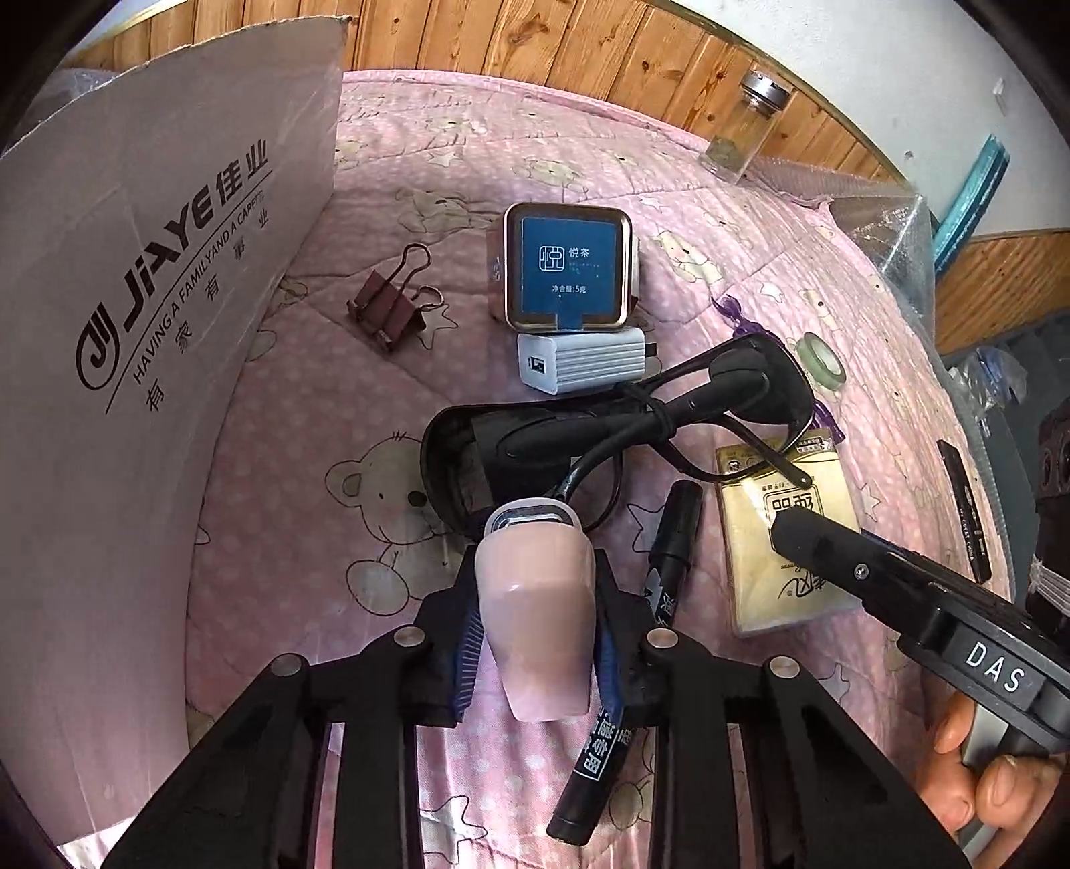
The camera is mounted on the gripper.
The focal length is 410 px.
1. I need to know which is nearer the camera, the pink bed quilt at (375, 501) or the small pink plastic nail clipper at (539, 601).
The small pink plastic nail clipper
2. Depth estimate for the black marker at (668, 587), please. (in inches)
5.0in
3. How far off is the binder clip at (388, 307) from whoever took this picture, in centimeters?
15.2cm
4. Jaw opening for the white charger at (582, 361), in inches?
0.8in
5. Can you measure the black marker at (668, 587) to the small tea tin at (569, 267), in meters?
0.114m
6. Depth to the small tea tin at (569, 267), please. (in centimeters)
13.2cm
